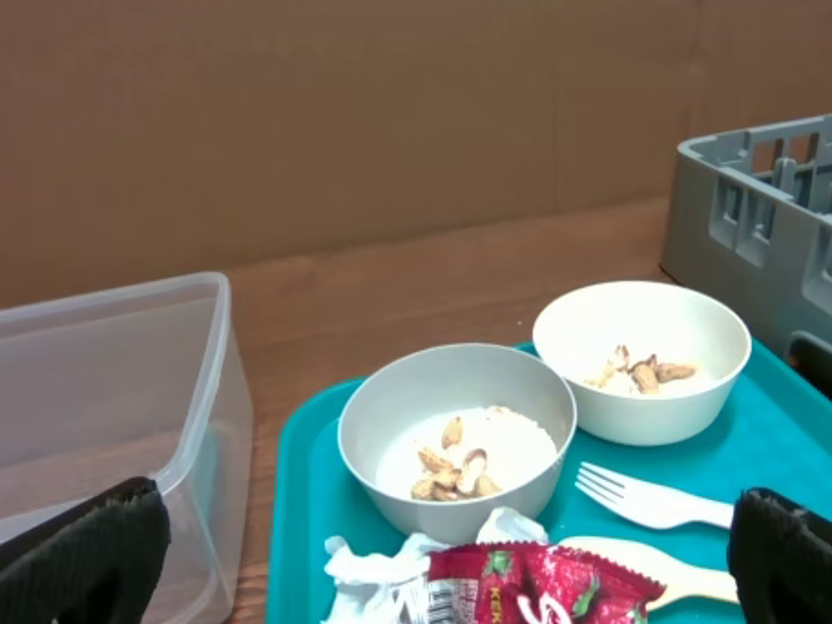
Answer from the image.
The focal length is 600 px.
Q: How far ahead of the fingertips, in the direction they point, is the teal serving tray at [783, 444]?
Options: 0.182 m | 0.320 m
A: 0.182 m
Q: Find the distance between the small white bowl at [657, 318] and the camera.
Options: 0.400 m | 0.670 m
A: 0.400 m
Q: is the small white bowl at [657, 318] more right than the gripper fingers
Options: Yes | No
A: Yes
Q: Is the teal serving tray right of the gripper or left of it?
Options: left | right
A: right
